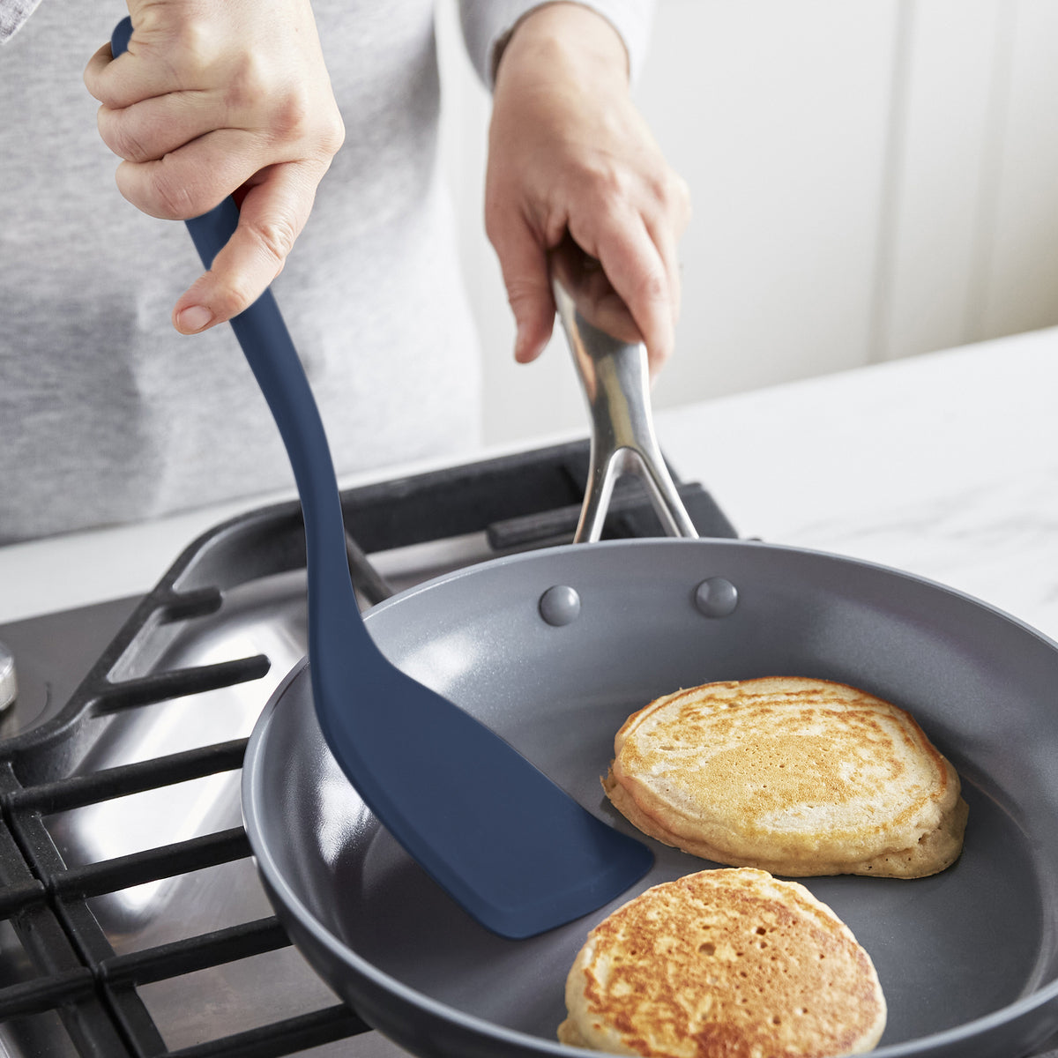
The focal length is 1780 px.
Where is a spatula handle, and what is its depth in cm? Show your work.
Position in the image: (279, 398)
Opposite edges: (127, 18), (368, 636)
Size in pixels = sqrt((368 - 127)^2 + (636 - 18)^2) = 663 px
Physical size: about 19.4 cm
Distance = focal length * physical size / size in pixels = 1780 * 19.4 / 663 = 52.1 cm
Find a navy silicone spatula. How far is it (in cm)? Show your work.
Position in the image: (403, 716)
Opposite edges: (111, 43), (536, 932)
Size in pixels = sqrt((536 - 111)^2 + (932 - 43)^2) = 985 px
Physical size: about 28.3 cm
Distance = focal length * physical size / size in pixels = 1780 * 28.3 / 985 = 51.1 cm
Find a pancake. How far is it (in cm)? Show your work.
Position in the image: (790, 778)
Opposite edges: (615, 753), (964, 808)
Size in pixels = sqrt((964 - 615)^2 + (808 - 753)^2) = 353 px
Physical size: about 10.6 cm
Distance = focal length * physical size / size in pixels = 1780 * 10.6 / 353 = 53.5 cm
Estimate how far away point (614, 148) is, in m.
0.769
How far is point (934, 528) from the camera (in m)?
0.755
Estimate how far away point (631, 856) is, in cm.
51.6
